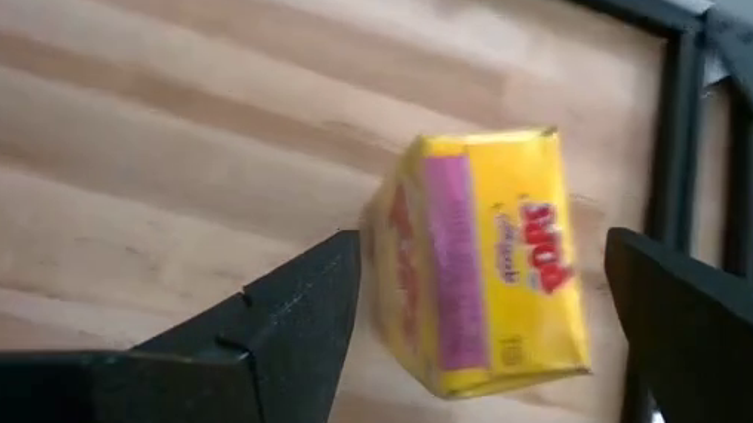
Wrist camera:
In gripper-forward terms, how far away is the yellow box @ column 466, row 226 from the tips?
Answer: 2.0 centimetres ahead.
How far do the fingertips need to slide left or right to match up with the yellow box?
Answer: Roughly 0.4 centimetres left for the yellow box.
